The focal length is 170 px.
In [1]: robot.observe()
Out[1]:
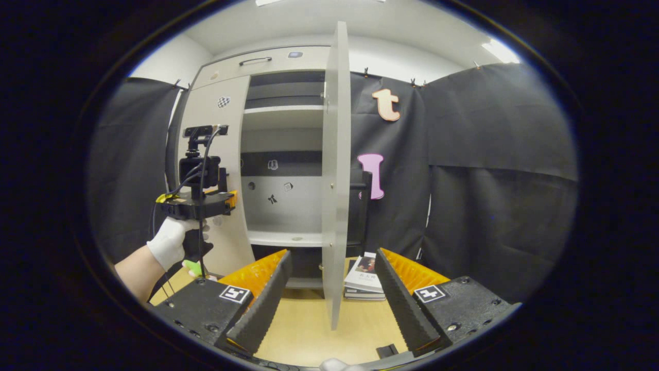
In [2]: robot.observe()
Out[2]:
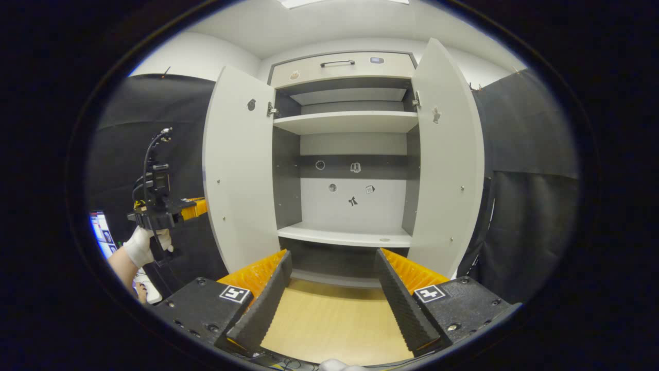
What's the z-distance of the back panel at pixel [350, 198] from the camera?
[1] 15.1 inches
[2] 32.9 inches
2
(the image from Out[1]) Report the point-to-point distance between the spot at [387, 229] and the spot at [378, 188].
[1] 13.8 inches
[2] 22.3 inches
1
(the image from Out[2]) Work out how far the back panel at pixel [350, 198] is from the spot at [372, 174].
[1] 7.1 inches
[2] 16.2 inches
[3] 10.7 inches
1
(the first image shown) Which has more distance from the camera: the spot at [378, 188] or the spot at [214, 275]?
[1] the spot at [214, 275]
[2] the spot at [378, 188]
2
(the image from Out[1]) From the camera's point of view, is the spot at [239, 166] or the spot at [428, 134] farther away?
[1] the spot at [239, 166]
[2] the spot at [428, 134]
2
